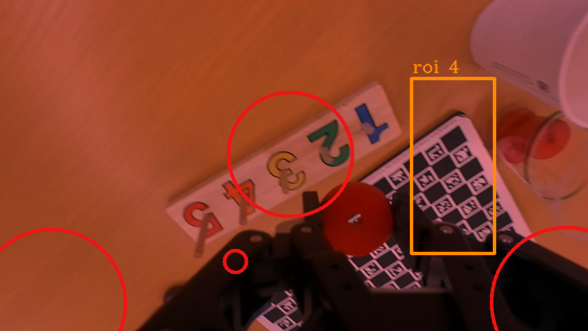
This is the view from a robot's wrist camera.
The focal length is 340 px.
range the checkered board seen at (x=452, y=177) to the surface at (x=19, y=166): 38.4 cm
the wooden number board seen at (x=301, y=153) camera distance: 29.2 cm
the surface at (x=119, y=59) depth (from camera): 25.0 cm
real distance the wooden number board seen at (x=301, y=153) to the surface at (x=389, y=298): 20.6 cm
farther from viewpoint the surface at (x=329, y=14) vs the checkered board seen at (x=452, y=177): the checkered board seen at (x=452, y=177)
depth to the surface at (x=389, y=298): 9.3 cm
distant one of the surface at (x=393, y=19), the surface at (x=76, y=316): the surface at (x=76, y=316)
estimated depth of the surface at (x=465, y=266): 9.7 cm
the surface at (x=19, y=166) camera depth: 27.8 cm
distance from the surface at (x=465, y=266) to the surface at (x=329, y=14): 21.5 cm
